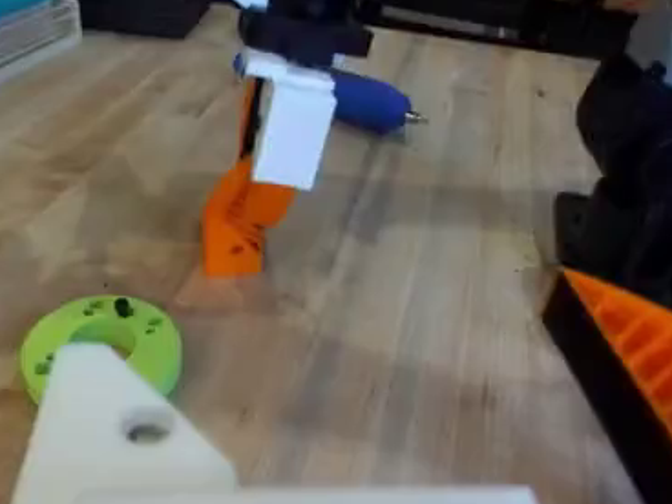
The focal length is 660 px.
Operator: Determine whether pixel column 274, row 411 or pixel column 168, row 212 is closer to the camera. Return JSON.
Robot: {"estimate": "pixel column 274, row 411"}
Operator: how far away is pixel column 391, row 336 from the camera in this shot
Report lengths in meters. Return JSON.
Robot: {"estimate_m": 0.426}
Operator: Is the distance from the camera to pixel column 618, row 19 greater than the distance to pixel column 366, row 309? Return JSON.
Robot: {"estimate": true}
